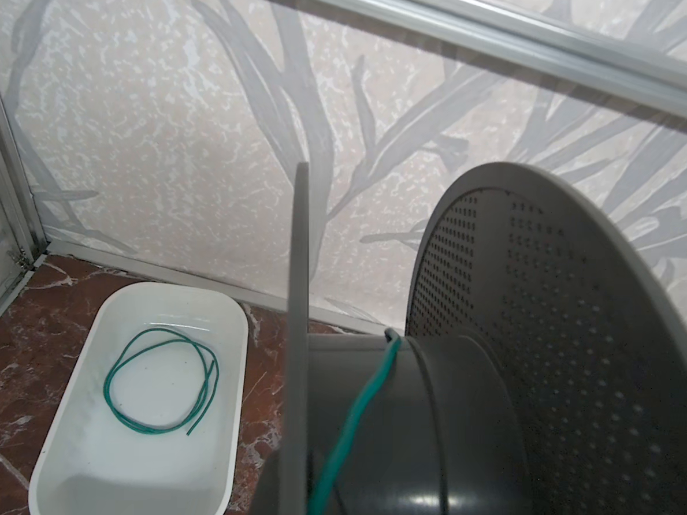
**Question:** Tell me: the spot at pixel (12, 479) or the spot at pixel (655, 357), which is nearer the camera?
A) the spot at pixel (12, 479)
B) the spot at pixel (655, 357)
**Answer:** B

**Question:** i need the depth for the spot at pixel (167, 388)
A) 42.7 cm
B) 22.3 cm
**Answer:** A

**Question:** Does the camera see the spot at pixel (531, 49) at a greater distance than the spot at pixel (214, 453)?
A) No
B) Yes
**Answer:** A

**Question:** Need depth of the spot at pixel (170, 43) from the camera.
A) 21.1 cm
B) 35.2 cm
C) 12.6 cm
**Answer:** B

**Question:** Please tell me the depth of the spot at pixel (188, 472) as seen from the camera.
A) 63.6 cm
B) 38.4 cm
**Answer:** B

